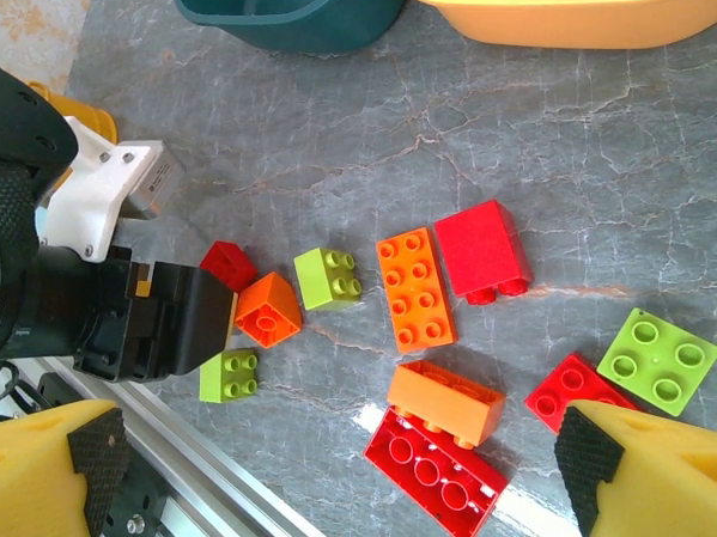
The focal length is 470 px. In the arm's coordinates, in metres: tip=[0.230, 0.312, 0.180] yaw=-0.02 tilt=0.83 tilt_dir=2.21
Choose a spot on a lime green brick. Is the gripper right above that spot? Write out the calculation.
Lime green brick: at (329, 286)
Going straight down, the gripper lands at: (527, 365)
Error right in the image ~ -0.094 m
Error up in the image ~ 0.040 m
Image right, in the arm's axes = (cos(yaw), sin(yaw)) = (cos(-0.02), sin(-0.02)) = (1.000, -0.020)
Image up, in the arm's axes = (-sin(yaw), cos(yaw)) = (0.020, 1.000)
Move = error right * image right + error up * image up = -0.094 * (1.000, -0.020) + 0.040 * (0.020, 1.000) = (-0.093, 0.042) m
Target = tip + move = (0.230, 0.312) + (-0.093, 0.042) = (0.137, 0.354) m
Distance to move = sqrt((-0.093)**2 + 0.042**2) = 0.102 m
Lined up (within 0.02 m)? 0.102 >= 0.02, so no
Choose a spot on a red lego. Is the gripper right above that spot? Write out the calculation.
Red lego: at (451, 483)
Going straight down, the gripper lands at: (527, 365)
Error right in the image ~ -0.033 m
Error up in the image ~ -0.056 m
Image right, in the arm's axes = (cos(yaw), sin(yaw)) = (cos(-0.02), sin(-0.02)) = (1.000, -0.020)
Image up, in the arm's axes = (-sin(yaw), cos(yaw)) = (0.020, 1.000)
Move = error right * image right + error up * image up = -0.033 * (1.000, -0.020) + (-0.056) * (0.020, 1.000) = (-0.034, -0.055) m
Target = tip + move = (0.230, 0.312) + (-0.034, -0.055) = (0.196, 0.257) m
Distance to move = sqrt((-0.034)**2 + (-0.055)**2) = 0.065 m
Lined up (within 0.02 m)? 0.065 >= 0.02, so no
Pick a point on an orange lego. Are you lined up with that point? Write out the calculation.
Orange lego: at (420, 312)
Going straight down, the gripper lands at: (527, 365)
Error right in the image ~ -0.051 m
Error up in the image ~ 0.026 m
Image right, in the arm's axes = (cos(yaw), sin(yaw)) = (cos(-0.02), sin(-0.02)) = (1.000, -0.020)
Image up, in the arm's axes = (-sin(yaw), cos(yaw)) = (0.020, 1.000)
Move = error right * image right + error up * image up = -0.051 * (1.000, -0.020) + 0.026 * (0.020, 1.000) = (-0.050, 0.027) m
Target = tip + move = (0.230, 0.312) + (-0.050, 0.027) = (0.180, 0.339) m
Distance to move = sqrt((-0.050)**2 + 0.027**2) = 0.057 m
Lined up (within 0.02 m)? 0.057 >= 0.02, so no
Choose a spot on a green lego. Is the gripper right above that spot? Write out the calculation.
Green lego: at (654, 358)
Going straight down, the gripper lands at: (527, 365)
Error right in the image ~ 0.053 m
Error up in the image ~ 0.006 m
Image right, in the arm's axes = (cos(yaw), sin(yaw)) = (cos(-0.02), sin(-0.02)) = (1.000, -0.020)
Image up, in the arm's axes = (-sin(yaw), cos(yaw)) = (0.020, 1.000)
Move = error right * image right + error up * image up = 0.053 * (1.000, -0.020) + 0.006 * (0.020, 1.000) = (0.053, 0.005) m
Target = tip + move = (0.230, 0.312) + (0.053, 0.005) = (0.283, 0.317) m
Distance to move = sqrt(0.053**2 + 0.005**2) = 0.053 m
Lined up (within 0.02 m)? 0.053 >= 0.02, so no
